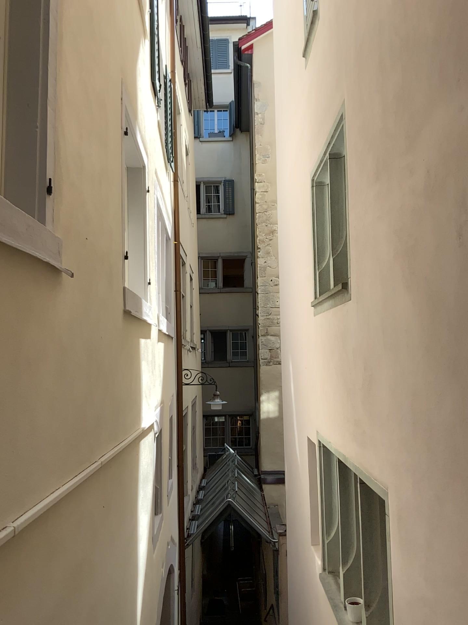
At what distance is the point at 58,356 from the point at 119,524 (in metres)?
1.68

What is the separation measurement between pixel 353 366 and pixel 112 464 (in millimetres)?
1735

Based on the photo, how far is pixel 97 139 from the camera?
290cm

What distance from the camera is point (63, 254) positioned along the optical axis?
90.3 inches

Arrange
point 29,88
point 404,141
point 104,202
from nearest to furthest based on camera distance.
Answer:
point 29,88, point 404,141, point 104,202

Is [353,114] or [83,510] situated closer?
[83,510]

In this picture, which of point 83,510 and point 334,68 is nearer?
point 83,510

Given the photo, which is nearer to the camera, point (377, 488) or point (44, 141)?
point (44, 141)

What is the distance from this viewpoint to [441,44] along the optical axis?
208cm

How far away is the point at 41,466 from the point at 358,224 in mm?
2413

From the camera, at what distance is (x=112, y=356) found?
325cm

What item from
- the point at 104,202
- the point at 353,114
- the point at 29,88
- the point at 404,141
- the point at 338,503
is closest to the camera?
the point at 29,88

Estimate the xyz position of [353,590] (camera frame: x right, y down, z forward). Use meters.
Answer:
(0.87, 2.04, 3.80)

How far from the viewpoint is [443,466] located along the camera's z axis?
212cm

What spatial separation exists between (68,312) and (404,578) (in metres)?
2.10

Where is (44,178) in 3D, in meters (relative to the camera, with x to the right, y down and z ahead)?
(-0.79, -0.55, 2.14)

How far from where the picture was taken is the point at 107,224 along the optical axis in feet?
10.1

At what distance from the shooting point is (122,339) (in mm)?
3652

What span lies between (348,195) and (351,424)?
1.63m

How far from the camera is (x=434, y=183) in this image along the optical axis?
2.19m

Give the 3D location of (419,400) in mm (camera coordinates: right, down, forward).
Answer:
(852, 414, 2402)

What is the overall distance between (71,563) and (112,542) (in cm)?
91

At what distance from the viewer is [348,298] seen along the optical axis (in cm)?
378
